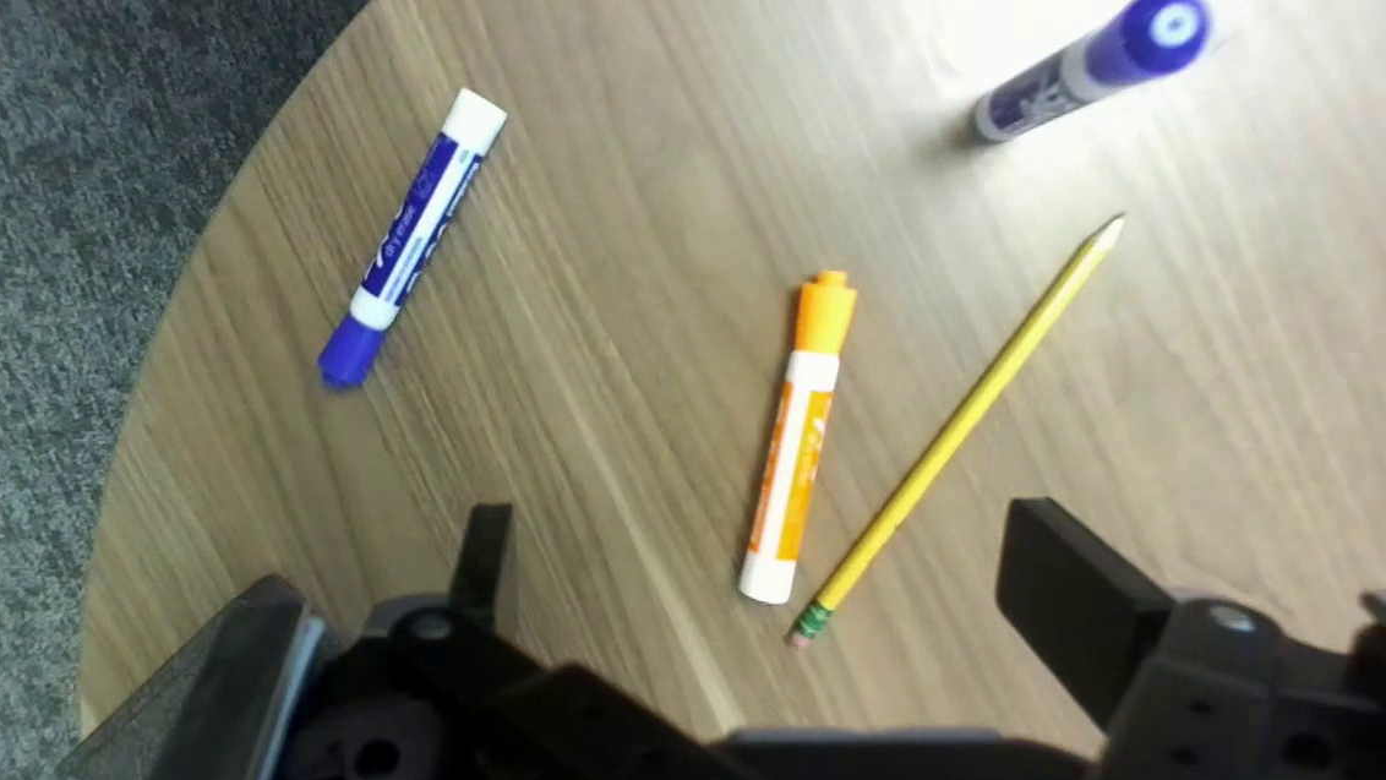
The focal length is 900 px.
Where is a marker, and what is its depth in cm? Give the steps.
Pixel: (474, 120)
Endpoints: (334, 386), (485, 99)
Size in pixels = sqrt((485 - 334)^2 + (386 - 99)^2) = 324 px
Actual size ≈ 12.0 cm
Depth = focal length * actual size / size in pixels = 900 * 12.0 / 324 = 33.3 cm
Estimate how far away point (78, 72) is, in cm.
111.2
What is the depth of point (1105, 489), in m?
0.319
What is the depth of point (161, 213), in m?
1.133
